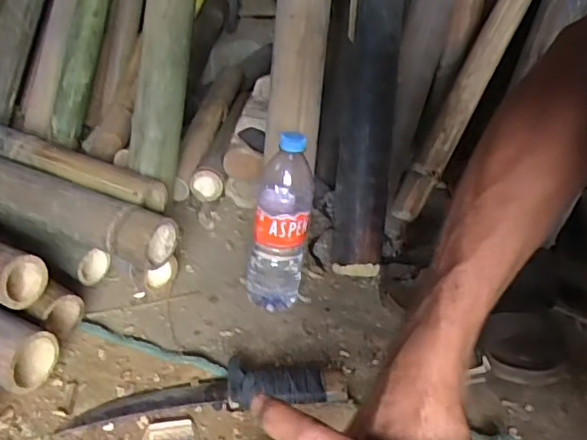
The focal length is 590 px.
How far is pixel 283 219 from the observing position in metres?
0.687

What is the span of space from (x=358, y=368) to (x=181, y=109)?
41.9 cm

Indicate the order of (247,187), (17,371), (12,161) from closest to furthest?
(17,371) < (12,161) < (247,187)

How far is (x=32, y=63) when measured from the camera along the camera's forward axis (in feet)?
3.637

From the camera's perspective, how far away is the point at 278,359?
68.3 centimetres

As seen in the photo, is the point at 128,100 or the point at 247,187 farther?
the point at 128,100

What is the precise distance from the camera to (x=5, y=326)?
1.924 ft

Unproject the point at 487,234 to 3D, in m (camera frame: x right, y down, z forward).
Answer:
(0.118, 0.009, 0.359)

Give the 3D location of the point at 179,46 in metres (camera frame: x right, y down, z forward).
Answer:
(-0.154, -0.236, 0.796)

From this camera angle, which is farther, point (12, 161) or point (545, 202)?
point (12, 161)

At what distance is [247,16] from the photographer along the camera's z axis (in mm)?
1407

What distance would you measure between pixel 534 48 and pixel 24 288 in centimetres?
79.7

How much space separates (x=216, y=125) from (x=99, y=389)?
1.648 ft

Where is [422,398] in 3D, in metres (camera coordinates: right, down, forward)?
(0.072, 0.100, 0.332)

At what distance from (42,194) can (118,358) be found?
8.79 inches

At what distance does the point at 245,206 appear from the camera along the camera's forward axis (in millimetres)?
968

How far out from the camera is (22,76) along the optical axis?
110.4 cm

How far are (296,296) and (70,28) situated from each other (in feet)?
2.083

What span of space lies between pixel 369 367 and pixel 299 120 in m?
0.347

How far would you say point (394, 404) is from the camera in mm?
337

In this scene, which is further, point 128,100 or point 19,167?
point 128,100

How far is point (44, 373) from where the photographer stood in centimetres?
61.6

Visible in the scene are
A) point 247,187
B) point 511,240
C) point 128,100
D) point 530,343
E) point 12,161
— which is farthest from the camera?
point 128,100
